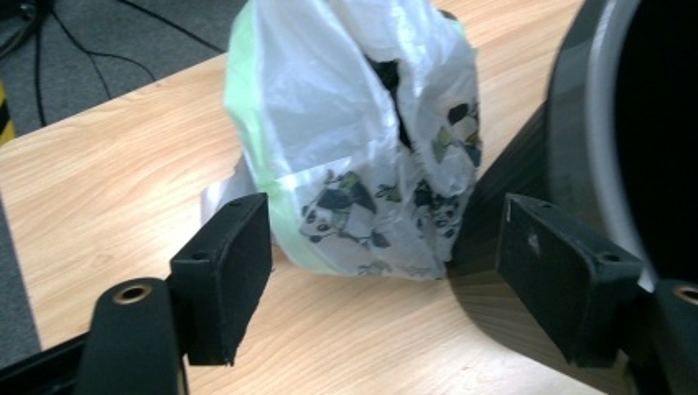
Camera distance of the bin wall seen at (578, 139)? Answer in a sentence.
From the lens, the bin wall seen at (578, 139) is about 4.7 inches away.
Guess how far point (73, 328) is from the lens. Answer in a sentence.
Measured from the camera, point (73, 328) is 14.2 inches away.
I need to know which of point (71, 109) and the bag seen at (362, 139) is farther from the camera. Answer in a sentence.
Looking at point (71, 109) and the bag seen at (362, 139), the one further back is point (71, 109).
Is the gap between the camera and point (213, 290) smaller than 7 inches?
Yes.
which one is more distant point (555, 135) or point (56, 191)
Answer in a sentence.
Measured from the camera, the farther of point (555, 135) and point (56, 191) is point (56, 191).
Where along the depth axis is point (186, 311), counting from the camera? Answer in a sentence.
From where the picture was taken, point (186, 311) is about 2.7 inches away.
